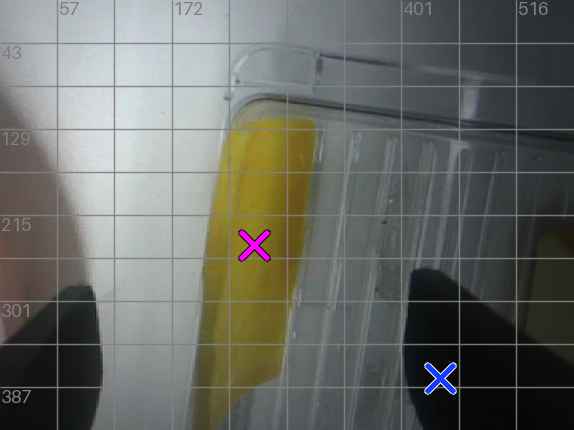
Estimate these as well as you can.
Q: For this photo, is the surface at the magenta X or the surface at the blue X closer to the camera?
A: The surface at the blue X.
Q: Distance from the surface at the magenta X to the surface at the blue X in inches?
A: Roughly 3.5 inches.
